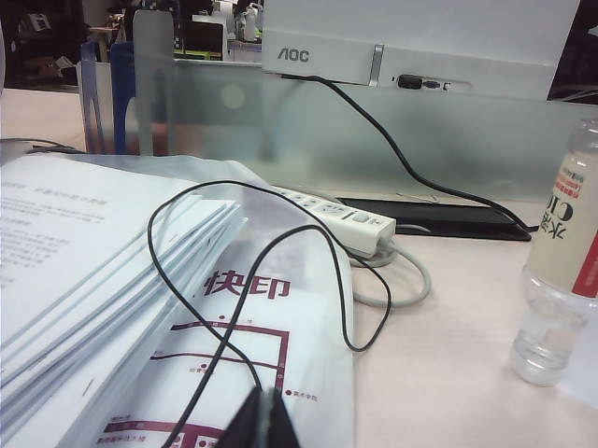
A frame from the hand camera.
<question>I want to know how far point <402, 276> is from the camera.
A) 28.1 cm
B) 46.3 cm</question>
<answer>B</answer>
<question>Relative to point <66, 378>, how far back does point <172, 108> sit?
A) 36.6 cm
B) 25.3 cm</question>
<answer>A</answer>
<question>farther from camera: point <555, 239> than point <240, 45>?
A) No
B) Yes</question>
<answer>A</answer>
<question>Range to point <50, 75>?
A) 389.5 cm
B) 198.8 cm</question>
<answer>A</answer>
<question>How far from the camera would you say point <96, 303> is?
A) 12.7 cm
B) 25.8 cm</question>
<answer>B</answer>
